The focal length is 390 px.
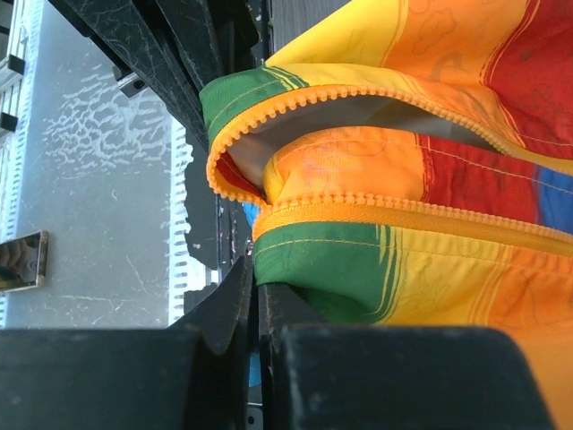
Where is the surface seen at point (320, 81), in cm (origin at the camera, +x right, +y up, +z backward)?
(1.1, 4.4, -12.8)

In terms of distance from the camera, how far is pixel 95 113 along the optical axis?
0.526m

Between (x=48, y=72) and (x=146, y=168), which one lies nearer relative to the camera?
(x=146, y=168)

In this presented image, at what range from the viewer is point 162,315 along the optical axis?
1.272 feet

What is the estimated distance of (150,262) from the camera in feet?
1.349

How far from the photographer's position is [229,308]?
3.61 inches

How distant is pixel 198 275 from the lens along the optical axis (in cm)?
37.5

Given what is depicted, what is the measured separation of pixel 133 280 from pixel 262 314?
37.0cm

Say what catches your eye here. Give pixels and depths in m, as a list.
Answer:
- orange zipper teeth (335, 95): 0.127 m

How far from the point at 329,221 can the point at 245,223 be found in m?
0.249

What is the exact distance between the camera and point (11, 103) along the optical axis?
677 millimetres

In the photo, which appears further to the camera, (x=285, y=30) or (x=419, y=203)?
(x=285, y=30)

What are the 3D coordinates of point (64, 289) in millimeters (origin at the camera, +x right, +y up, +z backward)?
(-286, -97, -479)

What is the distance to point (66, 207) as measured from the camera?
0.514 m

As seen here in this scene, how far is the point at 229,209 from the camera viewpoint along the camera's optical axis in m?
0.374

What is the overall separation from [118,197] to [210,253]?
0.553ft

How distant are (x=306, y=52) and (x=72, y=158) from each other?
19.42 inches

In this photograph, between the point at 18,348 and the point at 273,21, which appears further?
the point at 273,21
